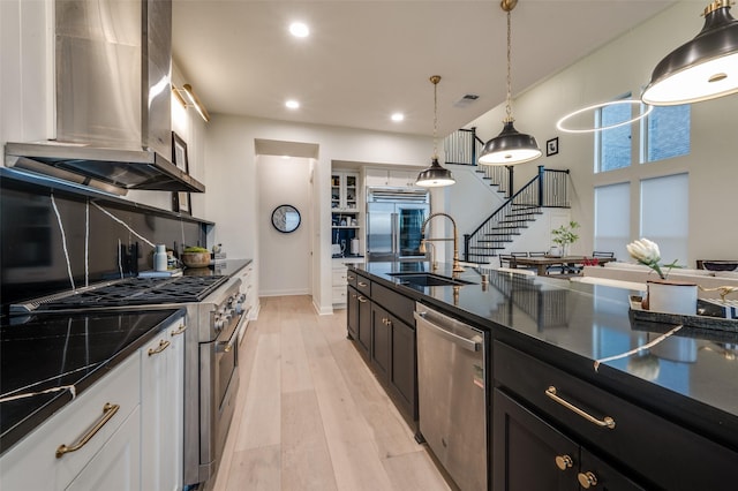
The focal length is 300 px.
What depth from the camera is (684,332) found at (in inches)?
35.8

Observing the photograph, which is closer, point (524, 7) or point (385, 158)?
point (524, 7)

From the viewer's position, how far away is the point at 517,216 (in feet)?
25.8

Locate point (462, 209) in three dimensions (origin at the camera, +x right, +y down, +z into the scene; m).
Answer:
(2.59, -1.00, 8.36)

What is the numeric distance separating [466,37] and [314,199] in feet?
11.2

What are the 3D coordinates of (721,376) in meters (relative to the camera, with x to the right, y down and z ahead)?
(0.73, 0.27, 0.63)

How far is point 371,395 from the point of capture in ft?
7.66

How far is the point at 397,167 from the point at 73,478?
5.22m

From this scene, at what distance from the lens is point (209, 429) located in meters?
1.42

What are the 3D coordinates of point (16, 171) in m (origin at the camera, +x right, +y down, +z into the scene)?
(-1.37, -0.29, 1.18)

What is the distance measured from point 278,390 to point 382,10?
322cm

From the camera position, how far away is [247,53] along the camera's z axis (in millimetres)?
3045

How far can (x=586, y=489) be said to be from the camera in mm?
752

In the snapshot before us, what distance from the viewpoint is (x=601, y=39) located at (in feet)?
9.46

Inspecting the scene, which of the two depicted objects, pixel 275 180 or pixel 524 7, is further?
pixel 275 180

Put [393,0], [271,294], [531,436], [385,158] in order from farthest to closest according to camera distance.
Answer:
1. [271,294]
2. [385,158]
3. [393,0]
4. [531,436]

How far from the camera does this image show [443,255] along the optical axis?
19.0 ft

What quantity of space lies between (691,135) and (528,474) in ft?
24.3

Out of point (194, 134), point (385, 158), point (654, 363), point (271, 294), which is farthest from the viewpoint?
point (271, 294)

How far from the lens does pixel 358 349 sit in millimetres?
3227

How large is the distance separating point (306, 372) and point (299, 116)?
3.59 meters

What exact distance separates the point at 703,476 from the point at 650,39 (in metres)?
8.56

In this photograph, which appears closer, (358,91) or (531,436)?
(531,436)
